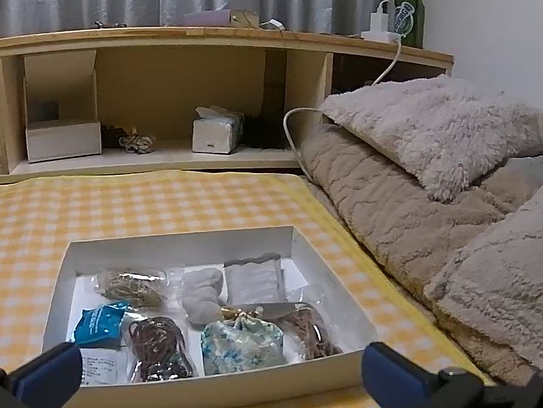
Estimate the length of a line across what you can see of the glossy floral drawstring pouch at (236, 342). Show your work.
Real size ~ 7.9 cm
Edge pixels: (201, 348), (283, 336)
Size in pixels = sqrt((283 - 201)**2 + (348 - 336)**2) = 83 px
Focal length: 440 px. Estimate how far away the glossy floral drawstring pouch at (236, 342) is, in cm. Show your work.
Depth = focal length * real size / size in pixels = 440 * 7.9 / 83 = 41.9 cm
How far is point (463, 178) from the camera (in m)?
0.585
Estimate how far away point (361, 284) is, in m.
0.579
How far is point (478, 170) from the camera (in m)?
0.586
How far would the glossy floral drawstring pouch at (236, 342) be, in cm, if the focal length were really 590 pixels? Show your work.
Depth = focal length * real size / size in pixels = 590 * 7.9 / 83 = 56.2 cm
